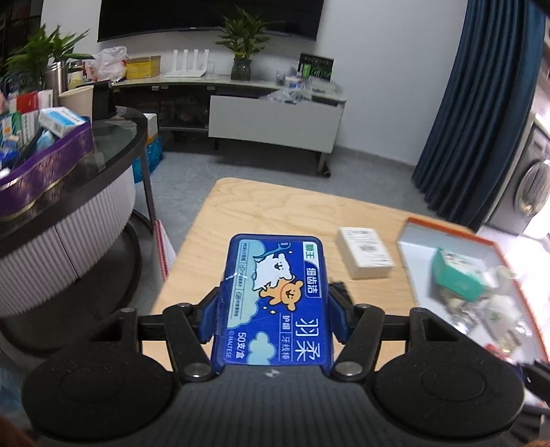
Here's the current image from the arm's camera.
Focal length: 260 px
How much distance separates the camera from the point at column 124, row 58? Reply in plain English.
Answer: Approximately 104.1 cm.
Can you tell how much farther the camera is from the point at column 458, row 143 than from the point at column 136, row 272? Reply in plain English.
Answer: Depth difference is 41.2 cm.
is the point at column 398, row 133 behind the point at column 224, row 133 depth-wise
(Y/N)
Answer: Y
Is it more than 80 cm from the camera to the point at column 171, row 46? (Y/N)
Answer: Y
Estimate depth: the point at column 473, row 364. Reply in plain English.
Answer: Somewhere near 4.9 cm.
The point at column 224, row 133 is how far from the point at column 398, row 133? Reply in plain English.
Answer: The distance is about 120.4 cm.
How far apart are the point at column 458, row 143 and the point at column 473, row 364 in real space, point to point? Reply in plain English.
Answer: It's about 154.1 cm.
